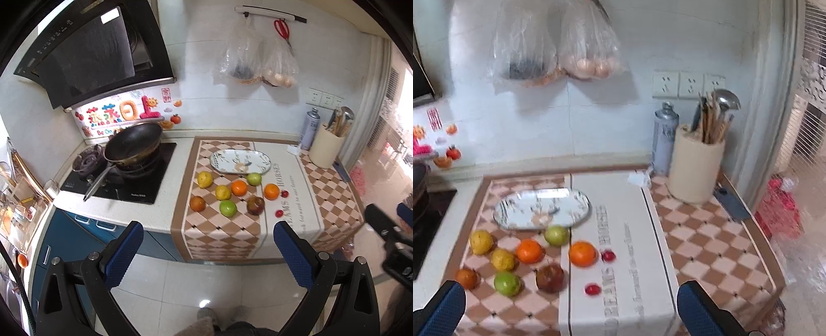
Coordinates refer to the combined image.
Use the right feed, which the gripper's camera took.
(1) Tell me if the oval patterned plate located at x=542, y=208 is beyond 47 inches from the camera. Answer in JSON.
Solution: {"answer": false}
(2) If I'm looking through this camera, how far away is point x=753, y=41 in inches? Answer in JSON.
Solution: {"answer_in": 28}
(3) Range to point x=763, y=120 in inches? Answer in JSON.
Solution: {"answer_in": 29}
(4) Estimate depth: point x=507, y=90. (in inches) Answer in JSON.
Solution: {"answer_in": 28}
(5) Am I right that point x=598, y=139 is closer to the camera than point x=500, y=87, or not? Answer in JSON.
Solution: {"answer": false}
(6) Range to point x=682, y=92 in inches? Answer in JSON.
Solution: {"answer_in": 32}
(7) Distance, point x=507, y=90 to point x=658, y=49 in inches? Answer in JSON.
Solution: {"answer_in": 19}
